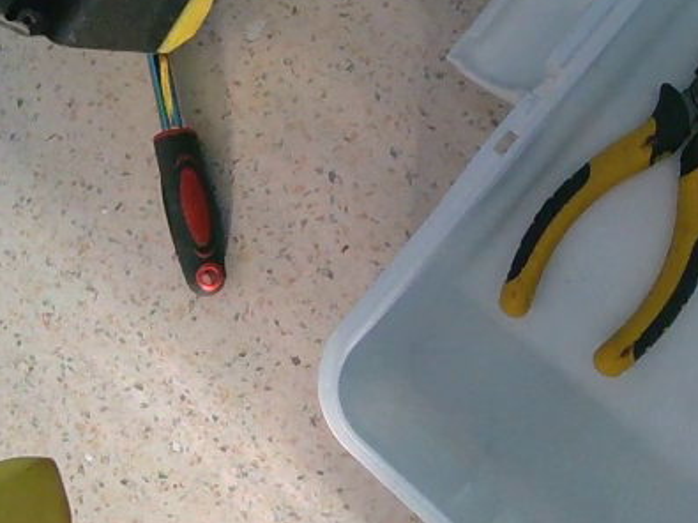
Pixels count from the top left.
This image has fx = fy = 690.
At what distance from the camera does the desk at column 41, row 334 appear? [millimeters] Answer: Looks like 312 millimeters.
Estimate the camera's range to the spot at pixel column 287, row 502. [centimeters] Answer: Looks like 27.5 centimeters.
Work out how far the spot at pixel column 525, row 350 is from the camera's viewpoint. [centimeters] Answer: 24.8 centimeters, roughly.
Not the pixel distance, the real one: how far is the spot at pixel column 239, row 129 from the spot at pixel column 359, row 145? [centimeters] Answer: Looks like 5.3 centimeters.
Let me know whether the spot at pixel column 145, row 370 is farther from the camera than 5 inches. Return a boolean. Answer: True
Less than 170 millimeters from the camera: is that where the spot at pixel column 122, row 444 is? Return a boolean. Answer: False
